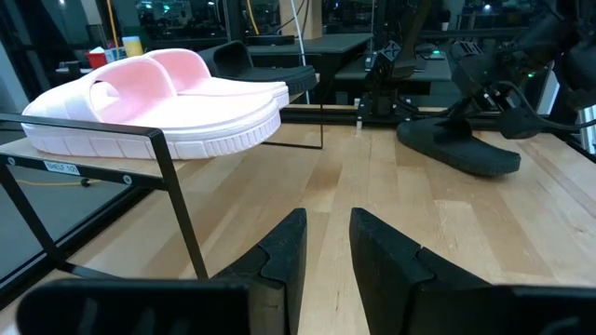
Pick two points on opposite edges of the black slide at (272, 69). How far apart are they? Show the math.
Physical span ≈ 15.9 cm
Edge pixels: (198, 52), (315, 80)
Span in pixels = √((315 − 198)² + (80 − 52)²) = 120 px
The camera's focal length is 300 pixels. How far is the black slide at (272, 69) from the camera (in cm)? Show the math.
Distance = focal length × physical span ÷ span in pixels = 300 × 15.9 ÷ 120 = 39.8 cm
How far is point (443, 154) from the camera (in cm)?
51.6
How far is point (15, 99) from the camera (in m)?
3.498
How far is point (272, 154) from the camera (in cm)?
60.2
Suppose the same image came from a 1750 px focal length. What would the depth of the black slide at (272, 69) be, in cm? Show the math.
Distance = focal length × physical span ÷ span in pixels = 1750 × 15.9 ÷ 120 = 231.9 cm
